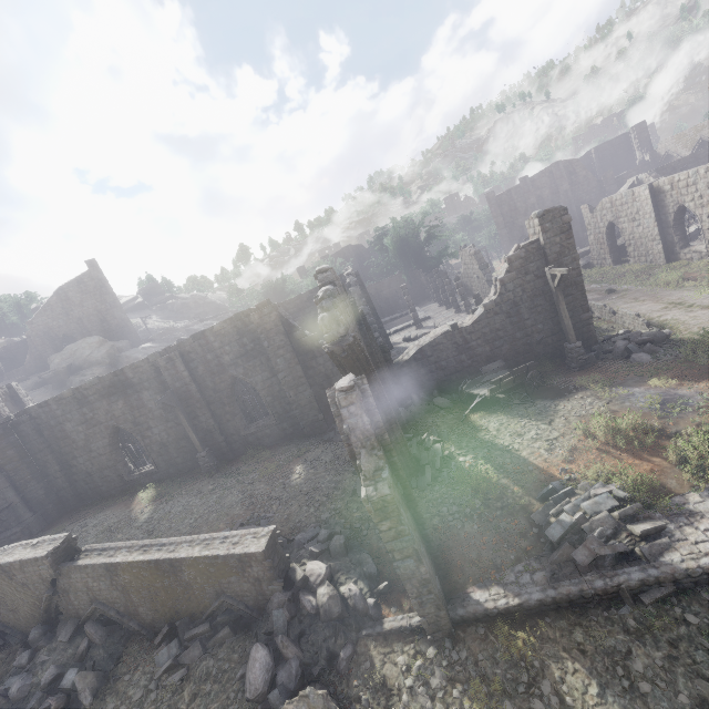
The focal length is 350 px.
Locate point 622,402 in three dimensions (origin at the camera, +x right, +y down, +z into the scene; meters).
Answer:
(9.23, 1.66, 12.23)

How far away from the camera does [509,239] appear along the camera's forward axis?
55906 millimetres

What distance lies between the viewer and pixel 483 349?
17.8 m

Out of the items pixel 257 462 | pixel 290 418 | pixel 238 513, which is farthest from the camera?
pixel 290 418

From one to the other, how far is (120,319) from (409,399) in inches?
1898

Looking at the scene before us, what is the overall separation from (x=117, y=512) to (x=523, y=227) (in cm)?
5960

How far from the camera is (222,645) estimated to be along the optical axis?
9.39 m

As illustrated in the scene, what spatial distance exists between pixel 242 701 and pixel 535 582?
7263mm

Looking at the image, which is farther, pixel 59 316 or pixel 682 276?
pixel 59 316

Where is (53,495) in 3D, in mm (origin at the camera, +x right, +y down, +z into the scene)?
(-17154, 8056, 20219)

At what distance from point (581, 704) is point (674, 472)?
5943 millimetres

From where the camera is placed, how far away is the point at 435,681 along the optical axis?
729 cm

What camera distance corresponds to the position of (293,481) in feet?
48.5

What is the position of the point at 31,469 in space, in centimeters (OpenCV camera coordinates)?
(-1796, 638, 1972)

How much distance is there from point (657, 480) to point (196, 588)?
1242 cm

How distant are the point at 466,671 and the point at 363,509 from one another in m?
5.17

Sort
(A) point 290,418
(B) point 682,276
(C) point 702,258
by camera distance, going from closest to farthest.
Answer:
(A) point 290,418, (B) point 682,276, (C) point 702,258

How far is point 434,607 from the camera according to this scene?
771cm

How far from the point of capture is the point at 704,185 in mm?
20875

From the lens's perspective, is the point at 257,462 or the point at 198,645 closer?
the point at 198,645

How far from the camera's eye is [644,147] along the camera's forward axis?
158 ft

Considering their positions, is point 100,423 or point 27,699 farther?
point 100,423

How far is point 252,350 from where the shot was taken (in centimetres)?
1828
